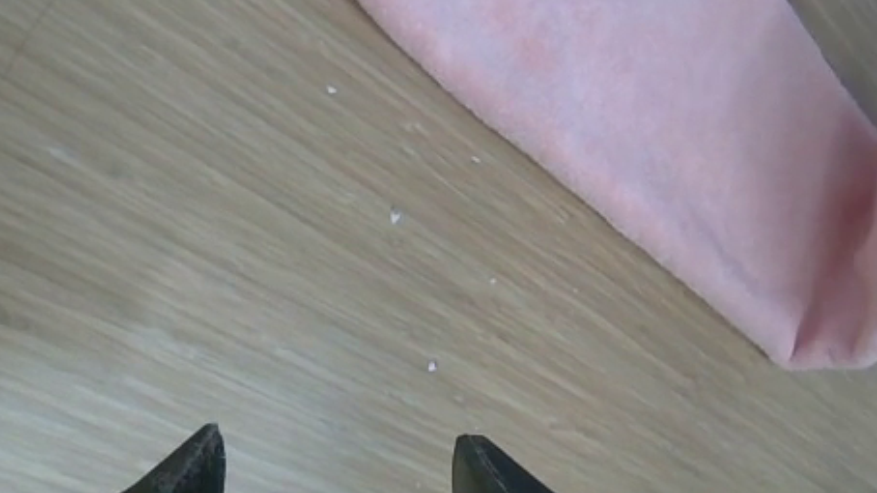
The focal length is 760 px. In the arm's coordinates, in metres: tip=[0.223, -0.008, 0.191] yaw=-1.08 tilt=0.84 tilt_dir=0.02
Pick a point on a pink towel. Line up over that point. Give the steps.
Pink towel: at (601, 20)
Going straight down, the gripper lands at: (144, 337)
Gap right in the image: about 0.230 m
Gap up in the image: about 0.149 m
Image right, in the arm's axes = (cos(yaw), sin(yaw)) = (cos(-1.08), sin(-1.08)) = (0.471, -0.882)
Image up, in the arm's axes = (-sin(yaw), cos(yaw)) = (0.882, 0.471)
Move = gap right * image right + gap up * image up = 0.230 * (0.471, -0.882) + 0.149 * (0.882, 0.471) = (0.240, -0.133) m
Target = tip + move = (0.223, -0.008) + (0.240, -0.133) = (0.463, -0.141) m
Distance to move = sqrt(0.240^2 + (-0.133)^2) = 0.274 m
Lined up to begin with (within 0.02 m)? 0.274 >= 0.02, so no
